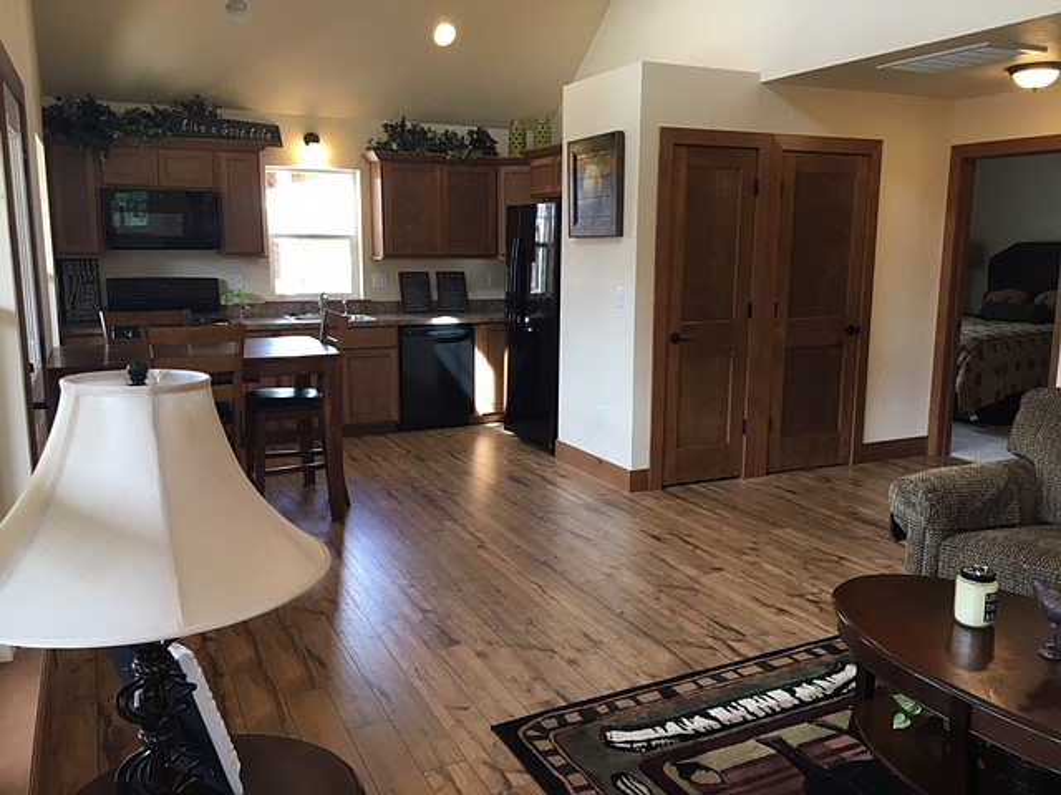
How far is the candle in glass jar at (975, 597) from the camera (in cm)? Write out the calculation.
Opposite edges: (975, 565), (975, 629)
Physical span: about 15.9 cm
Span in pixels = 629 - 565 = 64 px
Focal length: about 890 px
Distance from the camera = focal length * physical span / span in pixels = 890 * 15.9 / 64 = 221.1 cm
